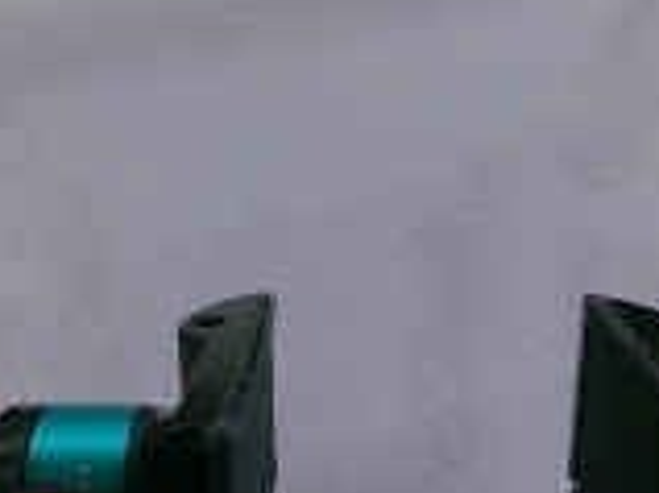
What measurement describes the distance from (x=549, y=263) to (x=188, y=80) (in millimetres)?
98

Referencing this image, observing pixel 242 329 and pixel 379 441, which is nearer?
pixel 242 329

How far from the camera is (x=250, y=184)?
0.203 metres

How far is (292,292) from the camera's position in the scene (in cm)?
18.3

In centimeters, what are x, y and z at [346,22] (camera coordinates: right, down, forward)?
(0.5, -6.5, 26.9)

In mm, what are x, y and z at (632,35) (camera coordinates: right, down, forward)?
(102, -71, 308)

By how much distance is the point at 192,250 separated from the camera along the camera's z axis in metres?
0.184

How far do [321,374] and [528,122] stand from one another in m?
0.120

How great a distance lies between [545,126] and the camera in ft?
0.845

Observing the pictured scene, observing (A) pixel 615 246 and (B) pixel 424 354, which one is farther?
(A) pixel 615 246

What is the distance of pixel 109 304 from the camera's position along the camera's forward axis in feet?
0.550

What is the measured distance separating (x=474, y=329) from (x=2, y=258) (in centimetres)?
9.6

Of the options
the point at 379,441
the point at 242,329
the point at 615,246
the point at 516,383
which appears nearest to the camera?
the point at 242,329

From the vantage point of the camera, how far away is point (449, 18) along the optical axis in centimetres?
28.4

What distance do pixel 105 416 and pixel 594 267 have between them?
6.37 inches

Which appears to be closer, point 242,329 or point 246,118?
point 242,329

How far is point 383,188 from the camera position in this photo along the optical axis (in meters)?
0.216

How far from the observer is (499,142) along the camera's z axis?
0.246 m

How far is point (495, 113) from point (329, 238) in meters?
0.082

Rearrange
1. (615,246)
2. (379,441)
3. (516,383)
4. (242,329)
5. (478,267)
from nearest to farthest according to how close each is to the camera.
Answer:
(242,329) → (379,441) → (516,383) → (478,267) → (615,246)

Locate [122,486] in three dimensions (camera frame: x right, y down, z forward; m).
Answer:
(-0.018, 0.021, 0.075)

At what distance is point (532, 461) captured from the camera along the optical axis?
16.8 cm

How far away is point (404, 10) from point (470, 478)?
0.545 ft
